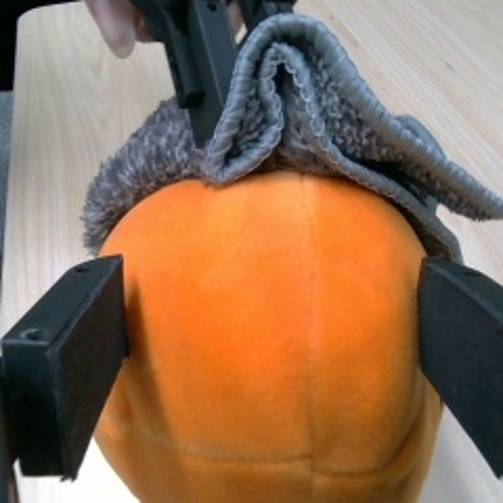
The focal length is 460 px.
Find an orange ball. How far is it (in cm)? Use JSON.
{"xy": [275, 403], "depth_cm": 8.0}
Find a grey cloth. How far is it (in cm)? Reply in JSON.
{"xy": [307, 122], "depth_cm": 10.7}
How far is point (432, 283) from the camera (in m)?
0.088
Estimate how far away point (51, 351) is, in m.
0.064
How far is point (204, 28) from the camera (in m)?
0.117
